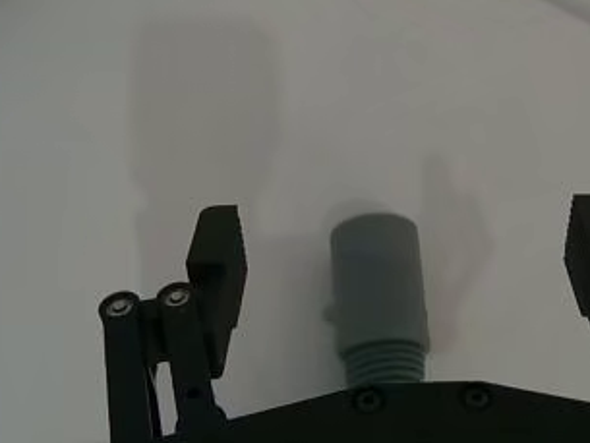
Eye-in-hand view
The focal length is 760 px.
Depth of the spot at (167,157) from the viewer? 273 mm
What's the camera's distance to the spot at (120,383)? 147 mm
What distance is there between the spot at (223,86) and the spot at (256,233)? 60 mm
